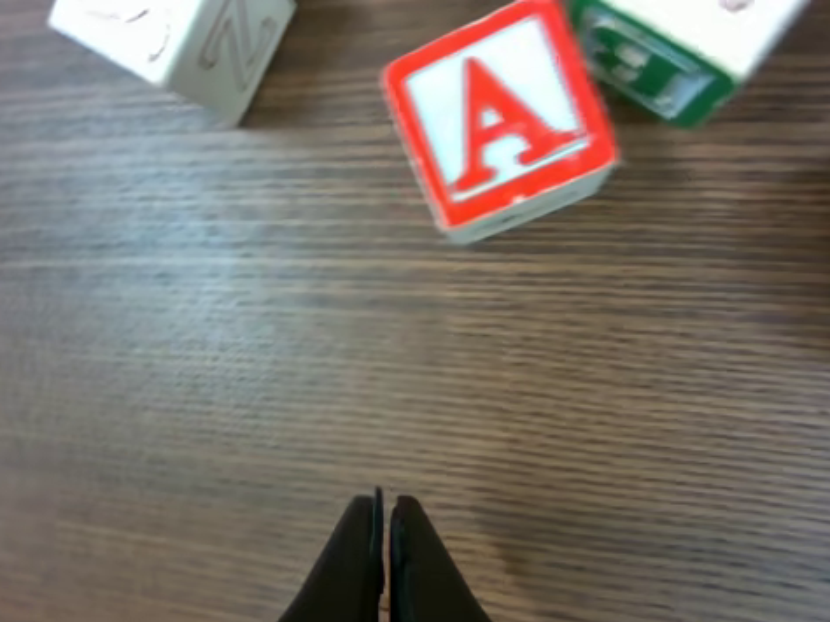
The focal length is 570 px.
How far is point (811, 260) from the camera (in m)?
0.108
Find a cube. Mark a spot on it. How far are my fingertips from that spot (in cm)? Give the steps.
Where the fingertips would meet: at (384, 522), depth ≈ 9.5 cm
Cube: at (501, 116), depth ≈ 9.0 cm
Ahead = object depth - fingertip depth = 9.0 - 9.5 = -0.5 cm
Right of the fingertips ≈ 1.9 cm
Down from the fingertips ≈ -6.6 cm
Total distance = √(ahead² + right² + down²) = √((-0.5)² + 1.9² + (-6.6)²) = 6.9 cm
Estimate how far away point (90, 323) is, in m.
0.144
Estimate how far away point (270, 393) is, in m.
0.134
